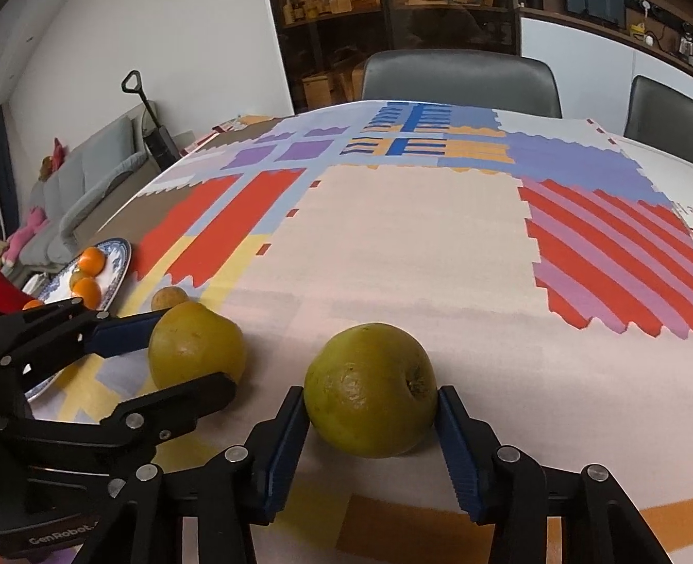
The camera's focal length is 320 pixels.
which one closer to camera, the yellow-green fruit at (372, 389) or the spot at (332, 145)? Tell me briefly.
Pretty sure it's the yellow-green fruit at (372, 389).

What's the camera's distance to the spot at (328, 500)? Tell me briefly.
About 104mm.

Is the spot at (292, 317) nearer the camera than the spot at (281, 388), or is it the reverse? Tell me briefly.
The spot at (281, 388) is closer to the camera.

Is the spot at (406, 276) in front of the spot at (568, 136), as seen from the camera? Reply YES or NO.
YES

